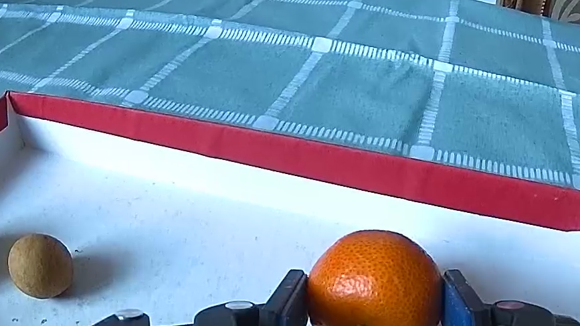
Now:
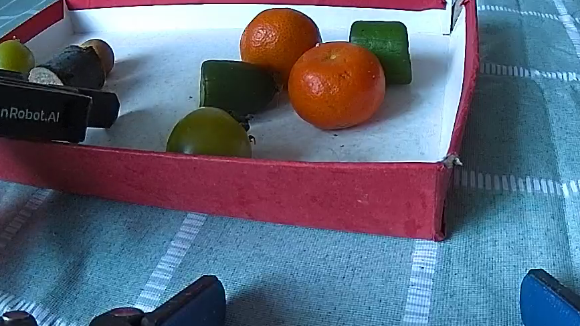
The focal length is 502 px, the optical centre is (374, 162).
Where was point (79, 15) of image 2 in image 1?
[30, 124]
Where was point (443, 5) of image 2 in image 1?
out of view
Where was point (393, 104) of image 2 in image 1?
out of view
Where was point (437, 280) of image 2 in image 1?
out of view
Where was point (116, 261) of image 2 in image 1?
out of view
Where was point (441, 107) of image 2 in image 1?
out of view
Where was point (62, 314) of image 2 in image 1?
out of view
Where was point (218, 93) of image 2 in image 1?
out of view
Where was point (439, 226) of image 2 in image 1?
out of view
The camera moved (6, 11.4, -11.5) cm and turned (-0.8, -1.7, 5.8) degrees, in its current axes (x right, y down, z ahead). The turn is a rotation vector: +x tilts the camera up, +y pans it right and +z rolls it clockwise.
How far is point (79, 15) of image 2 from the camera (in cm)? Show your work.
In image 1: (30, 124)
Lens distortion: too large to triangulate
Depth by eye ≈ 34.2 cm
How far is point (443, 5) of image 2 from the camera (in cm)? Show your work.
In image 1: out of view, so can't triangulate
Depth by eye ≈ 30.6 cm
